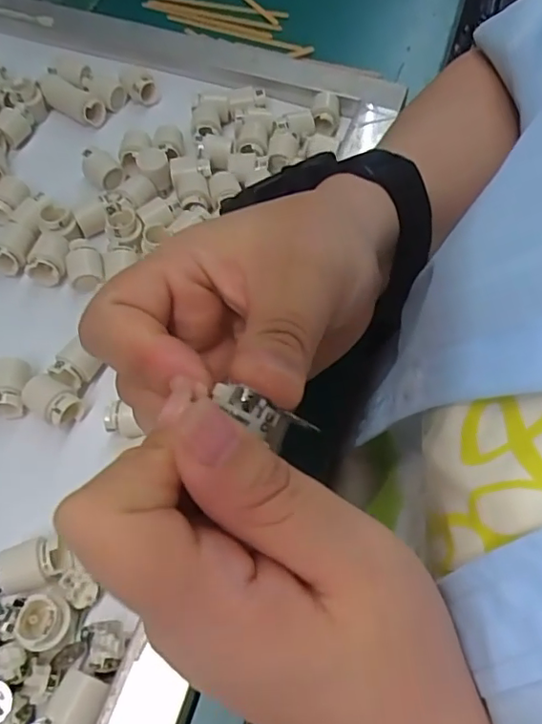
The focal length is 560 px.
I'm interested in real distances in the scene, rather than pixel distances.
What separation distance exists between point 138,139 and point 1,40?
7.62 inches

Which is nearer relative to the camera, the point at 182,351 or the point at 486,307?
the point at 182,351

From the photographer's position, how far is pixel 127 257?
328 mm

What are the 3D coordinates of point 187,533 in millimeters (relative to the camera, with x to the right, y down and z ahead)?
(-18, 37, 120)

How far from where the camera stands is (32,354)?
0.325m

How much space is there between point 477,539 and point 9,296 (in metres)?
0.289

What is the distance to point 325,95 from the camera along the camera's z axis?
0.398 metres

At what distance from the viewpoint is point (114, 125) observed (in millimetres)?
411

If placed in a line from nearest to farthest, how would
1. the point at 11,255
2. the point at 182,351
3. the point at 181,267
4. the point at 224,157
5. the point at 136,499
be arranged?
the point at 136,499, the point at 182,351, the point at 181,267, the point at 11,255, the point at 224,157

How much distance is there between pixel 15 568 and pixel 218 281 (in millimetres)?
164

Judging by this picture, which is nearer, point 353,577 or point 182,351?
point 353,577

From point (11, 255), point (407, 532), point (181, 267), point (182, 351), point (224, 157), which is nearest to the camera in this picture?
point (182, 351)

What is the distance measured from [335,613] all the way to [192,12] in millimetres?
514

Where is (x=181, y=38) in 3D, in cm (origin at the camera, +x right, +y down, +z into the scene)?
(-6.8, -24.5, 42.1)

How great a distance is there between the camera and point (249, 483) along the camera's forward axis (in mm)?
126

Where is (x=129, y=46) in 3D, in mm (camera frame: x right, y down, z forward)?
(-108, -241, 424)

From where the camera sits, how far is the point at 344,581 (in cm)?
12.4

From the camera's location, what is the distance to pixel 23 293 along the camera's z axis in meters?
0.330

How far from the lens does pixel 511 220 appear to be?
185 mm

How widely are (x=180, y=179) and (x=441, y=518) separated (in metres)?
0.276

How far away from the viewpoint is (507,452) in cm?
16.0

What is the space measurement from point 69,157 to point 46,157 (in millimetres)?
15

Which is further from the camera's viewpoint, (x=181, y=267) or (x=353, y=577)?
(x=181, y=267)
